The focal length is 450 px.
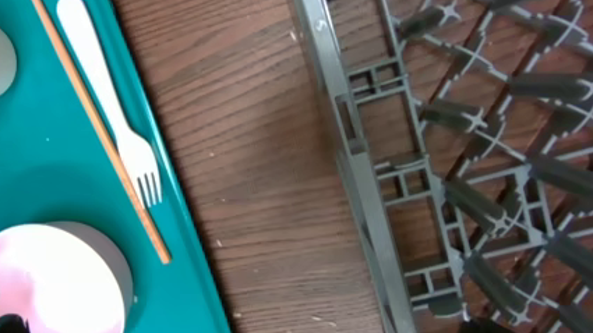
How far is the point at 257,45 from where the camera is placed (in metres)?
0.312

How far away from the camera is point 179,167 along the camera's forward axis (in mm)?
328

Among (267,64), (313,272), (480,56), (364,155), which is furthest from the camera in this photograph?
(313,272)

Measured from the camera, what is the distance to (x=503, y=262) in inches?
12.65

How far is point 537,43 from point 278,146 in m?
0.174

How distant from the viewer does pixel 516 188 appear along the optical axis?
30.6cm

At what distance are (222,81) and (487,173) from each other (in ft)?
0.613

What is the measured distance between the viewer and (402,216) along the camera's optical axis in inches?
12.67

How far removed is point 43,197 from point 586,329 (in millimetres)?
395

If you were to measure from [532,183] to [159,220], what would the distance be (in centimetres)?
25.5

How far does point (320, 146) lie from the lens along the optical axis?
32.4 centimetres

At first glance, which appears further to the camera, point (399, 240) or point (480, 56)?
point (399, 240)

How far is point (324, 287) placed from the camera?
0.342 metres

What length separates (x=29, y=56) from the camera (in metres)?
0.312

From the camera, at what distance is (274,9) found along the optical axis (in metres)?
0.307

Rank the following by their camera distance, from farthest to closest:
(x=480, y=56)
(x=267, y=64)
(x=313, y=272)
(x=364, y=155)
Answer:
1. (x=313, y=272)
2. (x=267, y=64)
3. (x=480, y=56)
4. (x=364, y=155)

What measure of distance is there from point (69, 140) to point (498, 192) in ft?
1.001

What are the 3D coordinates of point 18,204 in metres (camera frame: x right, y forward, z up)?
(-0.219, 0.333, -0.030)

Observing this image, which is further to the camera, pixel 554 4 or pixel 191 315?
pixel 191 315

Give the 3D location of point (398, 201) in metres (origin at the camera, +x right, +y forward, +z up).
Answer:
(0.067, 0.313, -0.023)

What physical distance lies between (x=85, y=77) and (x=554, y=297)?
14.23 inches

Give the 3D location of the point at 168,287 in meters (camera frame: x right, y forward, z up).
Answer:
(-0.100, 0.340, -0.094)

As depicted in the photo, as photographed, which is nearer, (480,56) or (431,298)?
(480,56)
